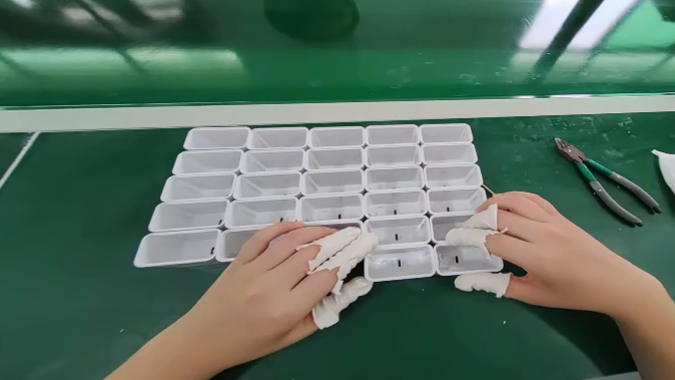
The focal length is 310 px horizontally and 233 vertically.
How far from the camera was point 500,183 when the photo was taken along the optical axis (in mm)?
327

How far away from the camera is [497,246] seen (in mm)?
216

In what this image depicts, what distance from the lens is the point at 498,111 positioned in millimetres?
366

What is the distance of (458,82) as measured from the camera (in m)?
0.406

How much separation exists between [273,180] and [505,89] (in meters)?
0.349

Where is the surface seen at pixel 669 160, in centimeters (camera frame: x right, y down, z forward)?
(40.8, -3.7, 29.6)

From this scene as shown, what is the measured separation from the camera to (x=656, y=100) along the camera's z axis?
337 millimetres

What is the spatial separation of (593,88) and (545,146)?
0.181 m

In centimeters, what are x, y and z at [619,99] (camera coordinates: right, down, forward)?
(40.8, -16.6, 34.7)

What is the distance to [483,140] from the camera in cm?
35.7

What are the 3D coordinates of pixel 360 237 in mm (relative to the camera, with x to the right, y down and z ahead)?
(22, 51, 274)

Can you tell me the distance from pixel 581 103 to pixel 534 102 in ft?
0.238

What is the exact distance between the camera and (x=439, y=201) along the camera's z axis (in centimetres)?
33.8

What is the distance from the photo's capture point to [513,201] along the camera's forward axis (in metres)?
0.229

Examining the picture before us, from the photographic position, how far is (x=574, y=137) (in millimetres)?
337
